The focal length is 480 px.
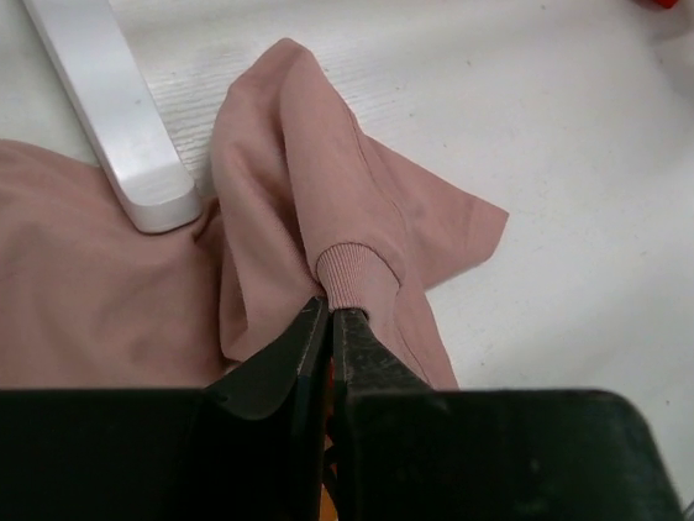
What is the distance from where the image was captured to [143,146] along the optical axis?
0.21 meters

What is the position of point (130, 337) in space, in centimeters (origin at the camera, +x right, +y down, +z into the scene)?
(-9.1, 3.3, 20.4)

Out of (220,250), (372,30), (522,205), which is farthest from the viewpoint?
(522,205)

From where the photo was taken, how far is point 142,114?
0.21m

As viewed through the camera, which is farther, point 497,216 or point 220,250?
point 497,216

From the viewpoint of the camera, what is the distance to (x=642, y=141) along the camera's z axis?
0.37 metres

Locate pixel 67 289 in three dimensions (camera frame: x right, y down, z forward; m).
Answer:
(-0.113, 0.012, 0.194)

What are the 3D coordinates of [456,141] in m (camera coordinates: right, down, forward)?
(0.068, -0.074, 0.300)

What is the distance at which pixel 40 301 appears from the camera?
0.627ft

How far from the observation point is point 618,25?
369mm

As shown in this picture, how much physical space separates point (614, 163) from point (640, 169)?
0.03 metres

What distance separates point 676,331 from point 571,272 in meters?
0.11

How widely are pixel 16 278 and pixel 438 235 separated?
20.3cm

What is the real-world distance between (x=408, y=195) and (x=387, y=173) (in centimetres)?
1.7

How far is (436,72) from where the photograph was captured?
0.30 m

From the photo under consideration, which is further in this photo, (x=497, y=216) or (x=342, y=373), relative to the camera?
(x=497, y=216)

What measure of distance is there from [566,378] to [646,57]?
10.48 inches

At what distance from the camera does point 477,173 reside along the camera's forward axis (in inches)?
11.96

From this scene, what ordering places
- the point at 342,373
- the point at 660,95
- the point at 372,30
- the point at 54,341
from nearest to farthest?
the point at 342,373 → the point at 54,341 → the point at 372,30 → the point at 660,95

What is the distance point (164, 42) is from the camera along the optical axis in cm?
23.7

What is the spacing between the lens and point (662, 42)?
38.8cm

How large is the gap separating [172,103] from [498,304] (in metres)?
0.22

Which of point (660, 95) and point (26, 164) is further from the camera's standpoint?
point (660, 95)
